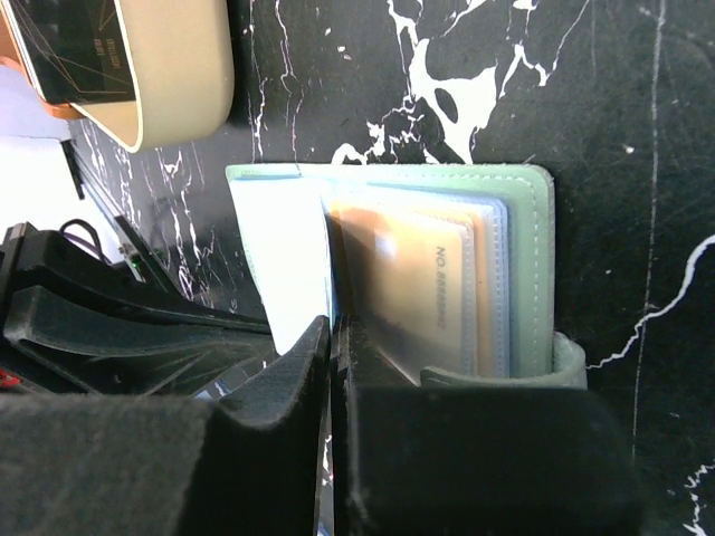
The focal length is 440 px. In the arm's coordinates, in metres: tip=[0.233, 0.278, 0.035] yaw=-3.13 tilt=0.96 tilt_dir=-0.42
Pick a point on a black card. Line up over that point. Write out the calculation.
Black card: pixel (75, 53)
Going straight down, the gripper lands at: (352, 313)
Error right in the picture ≈ -0.201 m
Error up in the picture ≈ 0.070 m
Picture right, in the arm's axes = (cos(yaw), sin(yaw)) = (cos(-3.13), sin(-3.13)) = (-1.000, -0.012)
Picture up, in the arm's axes = (-sin(yaw), cos(yaw)) = (0.012, -1.000)
Move = error right * picture right + error up * picture up = -0.201 * (-1.000, -0.012) + 0.070 * (0.012, -1.000) = (0.202, -0.068) m
Goal = tip + move = (0.233, 0.278) + (0.202, -0.068) = (0.435, 0.210) m
Length of the move = sqrt(0.202^2 + (-0.068)^2) = 0.213 m
Lined up before the move (within 0.02 m)? 0.213 >= 0.02, so no
